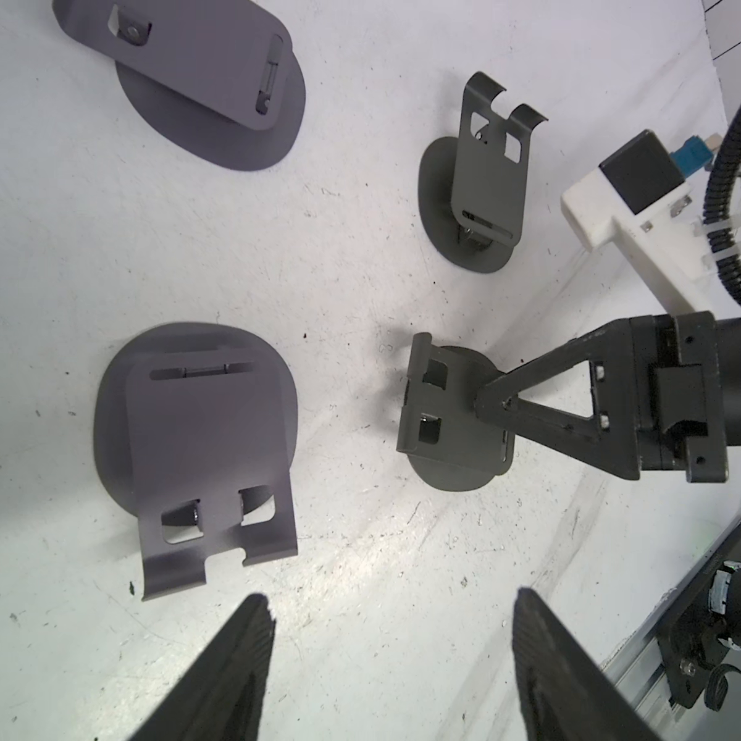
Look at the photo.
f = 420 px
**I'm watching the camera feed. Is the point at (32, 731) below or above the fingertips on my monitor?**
In the camera image, the point at (32, 731) is below the fingertips.

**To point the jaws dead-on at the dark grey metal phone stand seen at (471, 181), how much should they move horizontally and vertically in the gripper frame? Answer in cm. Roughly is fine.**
Move 6 cm to the right and 7 cm up.

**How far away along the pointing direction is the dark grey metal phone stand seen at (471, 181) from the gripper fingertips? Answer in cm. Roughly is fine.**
Approximately 21 cm.

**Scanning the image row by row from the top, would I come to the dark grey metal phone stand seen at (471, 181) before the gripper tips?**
Yes.

